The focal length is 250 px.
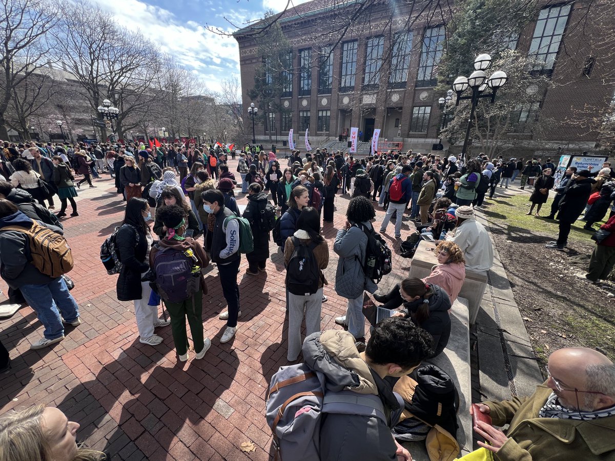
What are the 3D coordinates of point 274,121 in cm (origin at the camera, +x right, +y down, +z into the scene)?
(-575, -1893, 4362)

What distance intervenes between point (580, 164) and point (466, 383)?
58.8ft

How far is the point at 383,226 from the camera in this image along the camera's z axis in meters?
7.79

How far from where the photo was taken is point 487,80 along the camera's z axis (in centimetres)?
998

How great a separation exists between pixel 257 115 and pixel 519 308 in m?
43.9

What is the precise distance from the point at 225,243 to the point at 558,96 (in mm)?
33721

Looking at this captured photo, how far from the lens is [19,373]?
3148 millimetres

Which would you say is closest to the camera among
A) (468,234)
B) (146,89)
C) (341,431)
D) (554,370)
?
(341,431)

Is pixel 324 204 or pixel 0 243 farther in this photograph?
pixel 324 204

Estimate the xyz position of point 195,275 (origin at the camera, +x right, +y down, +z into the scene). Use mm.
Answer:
(-1302, 527, 2918)

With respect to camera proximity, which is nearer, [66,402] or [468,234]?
[66,402]

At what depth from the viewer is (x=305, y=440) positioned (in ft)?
4.01

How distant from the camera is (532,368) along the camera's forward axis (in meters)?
3.48

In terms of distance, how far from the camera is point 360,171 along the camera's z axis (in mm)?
8602

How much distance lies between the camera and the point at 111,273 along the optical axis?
3174mm

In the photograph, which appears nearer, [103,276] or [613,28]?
[103,276]

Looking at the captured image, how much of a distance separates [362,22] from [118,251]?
616cm

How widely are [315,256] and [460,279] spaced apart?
205 cm

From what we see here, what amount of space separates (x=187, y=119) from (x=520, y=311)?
4371 cm

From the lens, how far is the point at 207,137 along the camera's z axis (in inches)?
2005

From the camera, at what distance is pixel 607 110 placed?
1200cm

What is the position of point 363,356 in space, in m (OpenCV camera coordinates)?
(0.37, 0.85, 1.69)

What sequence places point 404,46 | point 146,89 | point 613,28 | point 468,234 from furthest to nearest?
point 146,89 → point 613,28 → point 404,46 → point 468,234
